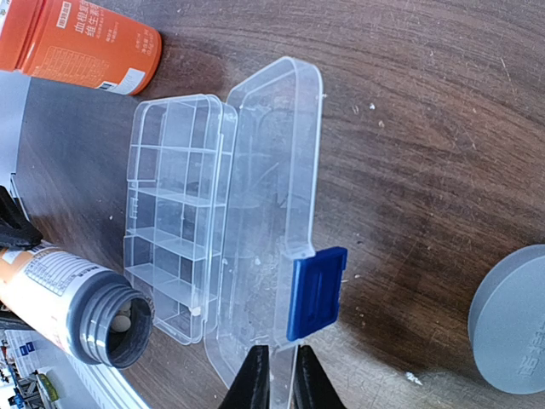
If only the gripper can be moved, which way, left or right, should it go in the camera image to line up with the lid at 507,306? -> right
Which side of the blue latch at 318,273, right or left in the image, would need padding to protect it from a sideways knock against the lid at 507,306? -> right
